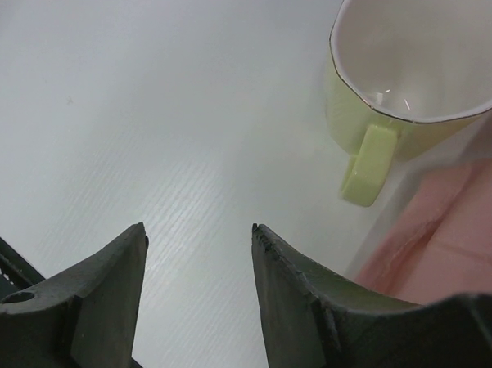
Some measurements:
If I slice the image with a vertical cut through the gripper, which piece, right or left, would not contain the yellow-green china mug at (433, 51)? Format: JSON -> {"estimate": "left"}
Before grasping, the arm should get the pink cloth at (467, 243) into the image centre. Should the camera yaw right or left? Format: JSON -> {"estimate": "right"}
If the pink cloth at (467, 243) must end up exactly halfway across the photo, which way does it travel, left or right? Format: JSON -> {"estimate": "left"}
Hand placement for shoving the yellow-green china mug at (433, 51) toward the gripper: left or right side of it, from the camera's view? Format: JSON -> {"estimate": "right"}
